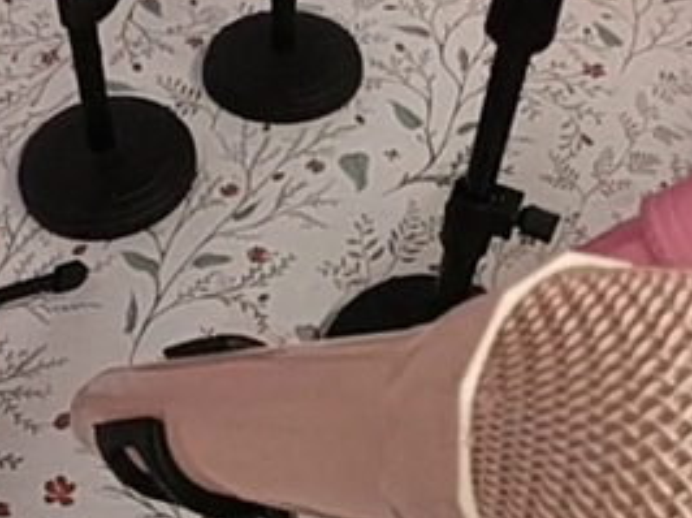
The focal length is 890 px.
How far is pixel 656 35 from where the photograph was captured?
66.4 centimetres

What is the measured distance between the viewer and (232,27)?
2.009 ft

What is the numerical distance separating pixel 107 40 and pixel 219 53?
9.4 centimetres

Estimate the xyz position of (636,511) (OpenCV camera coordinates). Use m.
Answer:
(0.030, 0.026, 0.085)

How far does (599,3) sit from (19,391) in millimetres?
525

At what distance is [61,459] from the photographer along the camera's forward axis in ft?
1.379

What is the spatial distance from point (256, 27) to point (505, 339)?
21.39 inches

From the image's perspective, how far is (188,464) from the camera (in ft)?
0.622

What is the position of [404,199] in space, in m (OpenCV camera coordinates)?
(0.035, -0.036, 0.536)

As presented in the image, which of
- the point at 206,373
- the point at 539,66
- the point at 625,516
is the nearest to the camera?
the point at 625,516

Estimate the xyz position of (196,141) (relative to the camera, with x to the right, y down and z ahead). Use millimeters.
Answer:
(-96, -75, 561)

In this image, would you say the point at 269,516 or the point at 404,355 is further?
the point at 269,516

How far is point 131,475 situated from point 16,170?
369 mm

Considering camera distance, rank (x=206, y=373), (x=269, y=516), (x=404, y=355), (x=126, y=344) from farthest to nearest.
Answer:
1. (x=126, y=344)
2. (x=269, y=516)
3. (x=206, y=373)
4. (x=404, y=355)

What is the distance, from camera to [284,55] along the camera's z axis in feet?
1.942

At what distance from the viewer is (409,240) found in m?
0.516

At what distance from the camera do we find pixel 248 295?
487 millimetres

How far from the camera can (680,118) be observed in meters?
0.601

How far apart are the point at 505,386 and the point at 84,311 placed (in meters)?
0.411

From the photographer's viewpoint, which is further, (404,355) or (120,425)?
(120,425)

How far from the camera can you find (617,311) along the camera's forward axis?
9.5cm

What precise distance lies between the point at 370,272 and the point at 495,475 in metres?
0.405

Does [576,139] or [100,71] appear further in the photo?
[576,139]
